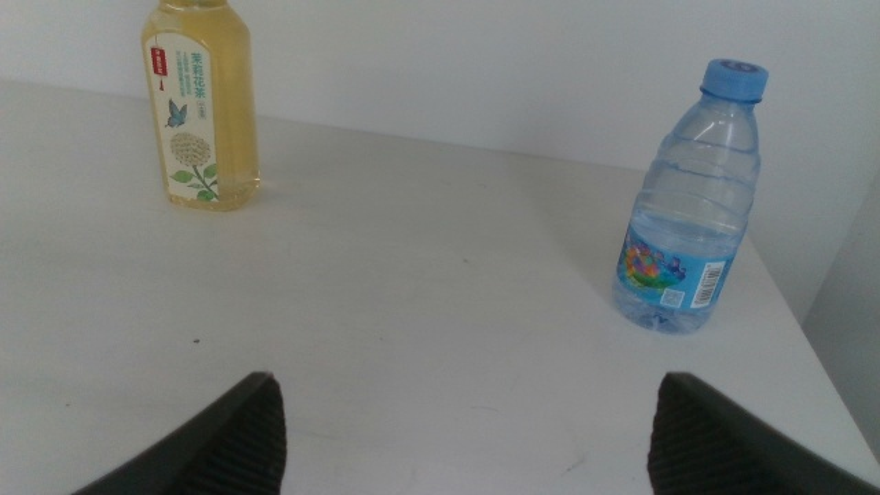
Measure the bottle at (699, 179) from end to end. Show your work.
Actual span ~ 16.5 cm
Opposite edges: (658, 329), (733, 60)
Span in pixels = sqrt((733 - 658)**2 + (329 - 60)**2) = 279 px
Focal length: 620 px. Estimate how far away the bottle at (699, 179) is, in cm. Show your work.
Distance from the camera = focal length * actual span / span in pixels = 620 * 16.5 / 279 = 36.7 cm
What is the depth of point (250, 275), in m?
0.414
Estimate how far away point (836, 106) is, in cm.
56.4
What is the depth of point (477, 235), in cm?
48.9
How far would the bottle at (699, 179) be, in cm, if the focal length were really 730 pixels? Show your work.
Distance from the camera = focal length * actual span / span in pixels = 730 * 16.5 / 279 = 43.2 cm
